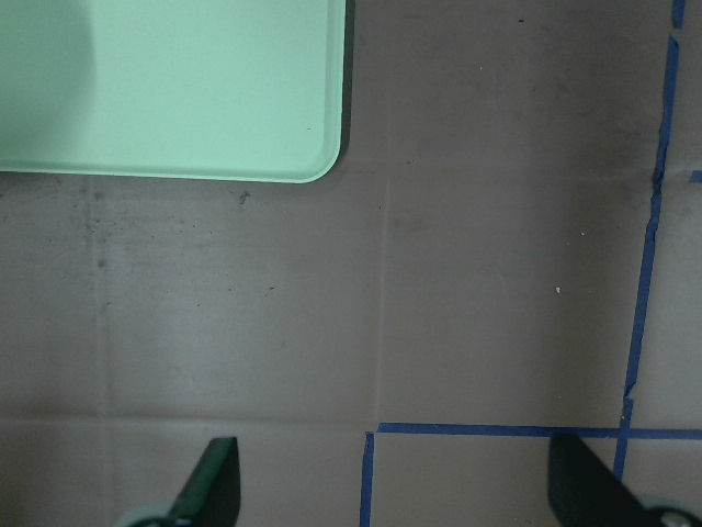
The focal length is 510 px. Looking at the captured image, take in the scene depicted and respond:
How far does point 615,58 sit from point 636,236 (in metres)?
0.151

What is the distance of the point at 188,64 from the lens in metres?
0.413

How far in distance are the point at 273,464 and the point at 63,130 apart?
349 millimetres

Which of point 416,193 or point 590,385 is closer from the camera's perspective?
point 416,193

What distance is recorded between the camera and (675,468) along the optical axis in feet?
1.599

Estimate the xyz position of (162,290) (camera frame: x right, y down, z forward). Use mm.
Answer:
(-167, 22, 449)

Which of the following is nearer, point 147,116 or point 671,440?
point 147,116

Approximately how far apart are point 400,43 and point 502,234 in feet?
0.594

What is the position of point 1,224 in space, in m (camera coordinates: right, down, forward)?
(-0.303, -0.035, 0.437)

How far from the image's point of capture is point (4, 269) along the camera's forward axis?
1.458ft

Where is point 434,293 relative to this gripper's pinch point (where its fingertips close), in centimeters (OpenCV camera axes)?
(6.1, -3.3, 29.2)

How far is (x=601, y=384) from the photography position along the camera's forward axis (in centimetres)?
47.0

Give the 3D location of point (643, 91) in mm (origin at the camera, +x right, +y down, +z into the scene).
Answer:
(242, -144, 422)

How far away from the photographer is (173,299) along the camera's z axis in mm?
451

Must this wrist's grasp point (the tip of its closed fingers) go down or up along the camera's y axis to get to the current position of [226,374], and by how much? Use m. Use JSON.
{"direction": "down", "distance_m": 0.042}

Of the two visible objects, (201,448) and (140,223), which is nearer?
(140,223)

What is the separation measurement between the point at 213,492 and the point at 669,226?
17.92 inches

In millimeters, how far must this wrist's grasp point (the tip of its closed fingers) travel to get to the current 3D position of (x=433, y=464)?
355

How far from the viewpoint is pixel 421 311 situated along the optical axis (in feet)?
1.494

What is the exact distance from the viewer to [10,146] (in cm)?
42.4

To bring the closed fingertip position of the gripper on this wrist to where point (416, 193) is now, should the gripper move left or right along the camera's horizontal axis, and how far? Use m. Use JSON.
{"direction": "right", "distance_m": 0.042}

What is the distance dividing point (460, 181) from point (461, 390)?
0.190 meters

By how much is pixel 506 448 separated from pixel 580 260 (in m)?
0.189

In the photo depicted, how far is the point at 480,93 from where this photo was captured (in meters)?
0.421

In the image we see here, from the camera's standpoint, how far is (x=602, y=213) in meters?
0.440
